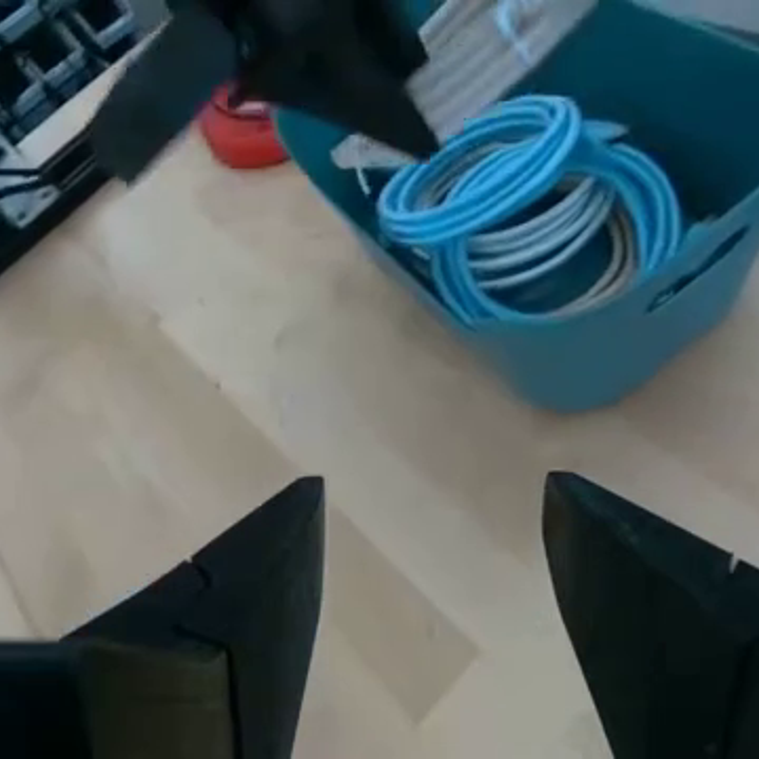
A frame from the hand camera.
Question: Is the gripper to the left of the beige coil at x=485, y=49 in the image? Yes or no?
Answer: yes

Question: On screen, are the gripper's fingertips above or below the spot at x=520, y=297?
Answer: below

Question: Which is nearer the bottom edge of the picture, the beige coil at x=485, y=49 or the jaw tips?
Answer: the jaw tips

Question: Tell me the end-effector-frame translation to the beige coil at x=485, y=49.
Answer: right by 3.1 cm, up by 8.2 cm and forward by 16.9 cm

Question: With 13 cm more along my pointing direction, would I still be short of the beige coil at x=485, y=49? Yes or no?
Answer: yes

